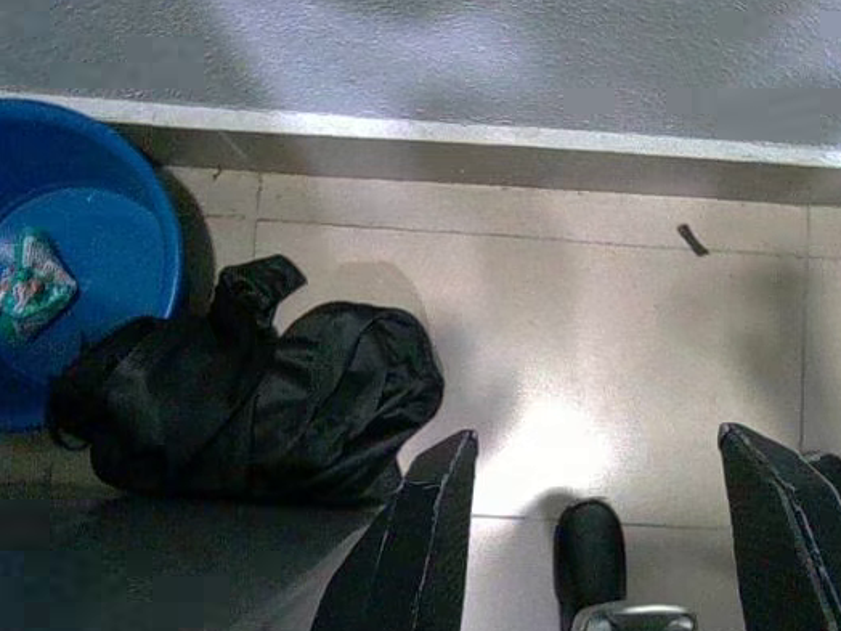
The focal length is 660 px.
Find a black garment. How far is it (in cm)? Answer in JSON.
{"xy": [188, 407], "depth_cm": 52.7}
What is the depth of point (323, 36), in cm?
45.8
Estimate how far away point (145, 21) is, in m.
0.457
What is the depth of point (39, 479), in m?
0.658
